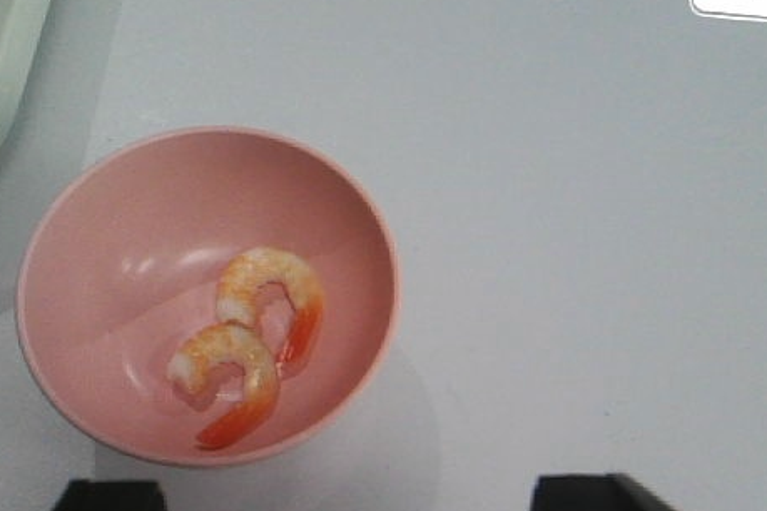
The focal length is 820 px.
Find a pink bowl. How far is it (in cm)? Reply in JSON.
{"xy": [129, 251], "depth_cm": 33.1}
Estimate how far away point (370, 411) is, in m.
0.336
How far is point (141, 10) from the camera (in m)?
0.423
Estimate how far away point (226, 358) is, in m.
0.329
